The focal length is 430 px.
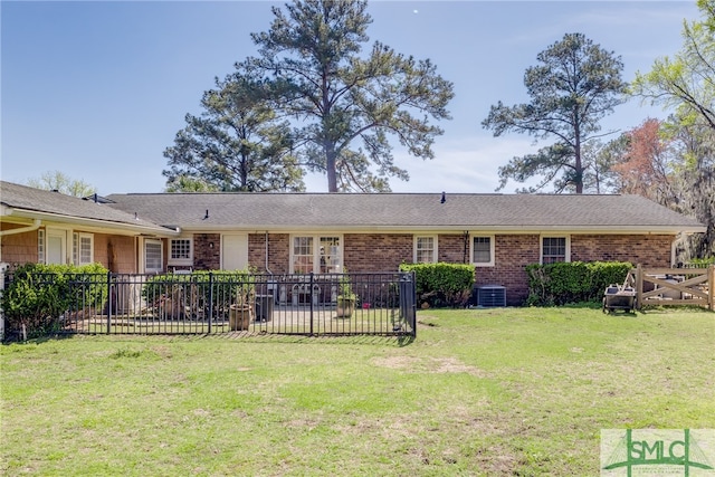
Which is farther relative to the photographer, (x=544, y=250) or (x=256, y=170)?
(x=256, y=170)

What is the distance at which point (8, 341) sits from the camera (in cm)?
827

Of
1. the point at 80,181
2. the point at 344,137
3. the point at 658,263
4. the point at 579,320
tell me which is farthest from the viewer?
the point at 80,181

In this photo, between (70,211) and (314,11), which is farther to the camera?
(314,11)

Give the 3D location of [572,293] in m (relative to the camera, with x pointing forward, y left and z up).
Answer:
(13.72, -6.85, -1.74)

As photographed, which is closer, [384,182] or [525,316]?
[525,316]

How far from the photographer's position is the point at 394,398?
16.7ft

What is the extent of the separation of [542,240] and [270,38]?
68.2 feet

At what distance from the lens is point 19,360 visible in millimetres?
6801

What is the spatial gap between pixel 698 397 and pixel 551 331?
421 cm

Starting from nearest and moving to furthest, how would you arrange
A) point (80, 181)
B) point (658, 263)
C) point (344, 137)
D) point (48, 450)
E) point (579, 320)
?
point (48, 450)
point (579, 320)
point (658, 263)
point (344, 137)
point (80, 181)

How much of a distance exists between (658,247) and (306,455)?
15.9 m

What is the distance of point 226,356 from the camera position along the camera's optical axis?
7051 mm

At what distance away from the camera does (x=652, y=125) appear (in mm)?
32375

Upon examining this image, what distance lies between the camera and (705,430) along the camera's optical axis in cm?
408

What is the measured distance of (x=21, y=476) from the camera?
3.29 meters

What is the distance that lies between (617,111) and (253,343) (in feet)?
103

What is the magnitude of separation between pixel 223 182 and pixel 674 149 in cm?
3337

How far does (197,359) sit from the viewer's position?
6.91m

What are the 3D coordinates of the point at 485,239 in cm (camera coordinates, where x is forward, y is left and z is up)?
(1502, -446, -4)

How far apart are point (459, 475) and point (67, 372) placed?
18.5 feet

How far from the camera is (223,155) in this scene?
3064cm

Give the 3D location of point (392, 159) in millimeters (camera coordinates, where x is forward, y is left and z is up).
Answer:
(29375, -2400, 5410)
